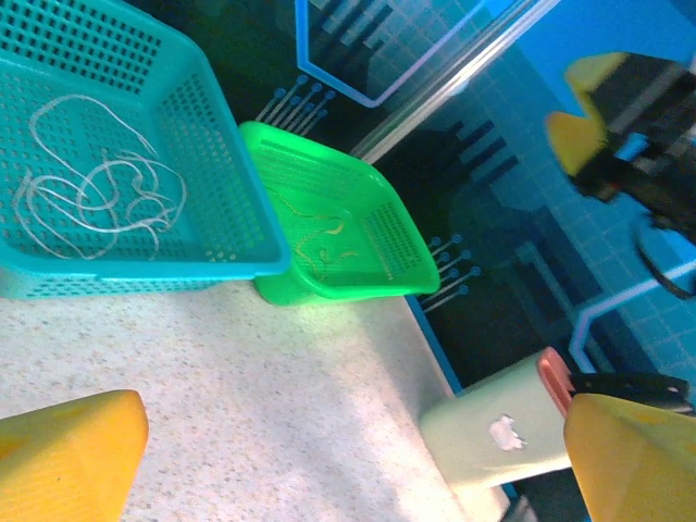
Input: Give me the difference in range between pixel (480, 236) and pixel (327, 255), the first being farther. (Unit: metres)
Output: about 0.109 m
Input: How far does the camera sit from pixel (222, 367), in metres?
Output: about 0.436 m
Input: Determine whether pixel (530, 349) is positioned at a distance of less than 2 m from the camera.
Output: yep
Input: is pixel (308, 460) closer than 0.3 m to the camera
Output: nope
Input: Work out how far pixel (122, 85) is from the camera's viewpoint. (Unit: metres)
Output: about 0.525 m
Input: the depth at pixel (198, 225), in metres?
Output: about 0.492 m
Input: Can you estimate how far pixel (198, 225) is from pixel (122, 85), in metres?
Output: about 0.211 m
